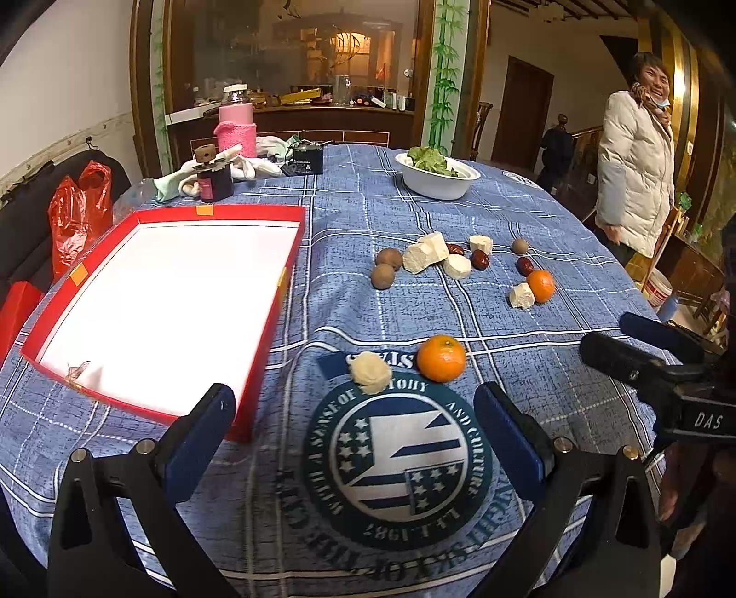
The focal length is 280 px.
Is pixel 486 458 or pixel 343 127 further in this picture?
pixel 343 127

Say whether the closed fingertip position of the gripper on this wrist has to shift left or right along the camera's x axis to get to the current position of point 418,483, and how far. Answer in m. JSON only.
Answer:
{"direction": "right", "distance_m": 0.037}

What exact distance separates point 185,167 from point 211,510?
18.57 inches

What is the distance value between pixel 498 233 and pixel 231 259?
1.169 ft

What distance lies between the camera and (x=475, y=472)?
13.7 centimetres

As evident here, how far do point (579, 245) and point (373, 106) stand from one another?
1066 mm

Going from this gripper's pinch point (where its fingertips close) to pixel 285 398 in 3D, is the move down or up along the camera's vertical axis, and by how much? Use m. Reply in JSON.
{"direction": "down", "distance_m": 0.020}

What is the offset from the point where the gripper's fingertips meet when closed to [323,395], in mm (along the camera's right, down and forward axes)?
(-19, 22, 34)

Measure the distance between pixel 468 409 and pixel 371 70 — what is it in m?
1.45

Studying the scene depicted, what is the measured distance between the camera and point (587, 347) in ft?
0.37

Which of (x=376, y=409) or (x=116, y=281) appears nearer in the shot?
(x=376, y=409)

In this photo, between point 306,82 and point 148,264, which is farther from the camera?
point 306,82

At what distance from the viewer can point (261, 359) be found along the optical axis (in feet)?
0.58

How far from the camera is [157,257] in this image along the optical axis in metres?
0.27

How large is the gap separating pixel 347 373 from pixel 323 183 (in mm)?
343

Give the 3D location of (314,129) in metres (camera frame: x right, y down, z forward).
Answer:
(-0.173, -0.747, 1.060)

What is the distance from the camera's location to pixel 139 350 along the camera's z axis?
178 millimetres

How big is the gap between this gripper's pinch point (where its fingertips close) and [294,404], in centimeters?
4.5

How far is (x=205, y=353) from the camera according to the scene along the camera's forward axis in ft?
0.61

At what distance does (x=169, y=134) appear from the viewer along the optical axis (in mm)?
1038

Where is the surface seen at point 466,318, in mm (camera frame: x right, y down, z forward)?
(97, 15, 233)

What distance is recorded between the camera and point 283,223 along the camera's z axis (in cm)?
32.5

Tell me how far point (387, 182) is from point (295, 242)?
27.7 cm

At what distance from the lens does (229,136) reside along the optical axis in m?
0.43

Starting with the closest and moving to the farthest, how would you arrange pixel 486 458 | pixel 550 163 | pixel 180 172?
1. pixel 486 458
2. pixel 180 172
3. pixel 550 163

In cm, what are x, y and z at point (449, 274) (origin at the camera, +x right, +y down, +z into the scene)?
(9.7, -2.8, 27.8)

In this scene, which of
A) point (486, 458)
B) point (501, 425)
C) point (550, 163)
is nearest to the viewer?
point (501, 425)
